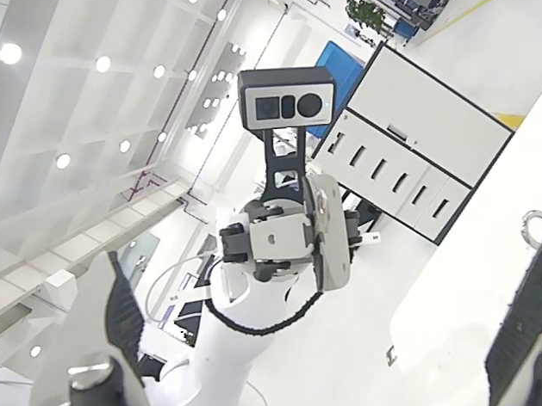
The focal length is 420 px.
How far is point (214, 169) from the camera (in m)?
6.211
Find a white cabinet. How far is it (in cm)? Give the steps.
Position in the image: (409, 155)
Edges: (374, 204), (447, 86)
Size in the image = sqrt((447 - 374)^2 + (204 - 86)^2) = 139 px
Actual size ≈ 84.0 cm
Distance from the camera = focal length * actual size / size in the image = 420 * 84.0 / 139 = 253.8 cm
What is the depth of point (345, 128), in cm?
254.7
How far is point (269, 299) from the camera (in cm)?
31.1
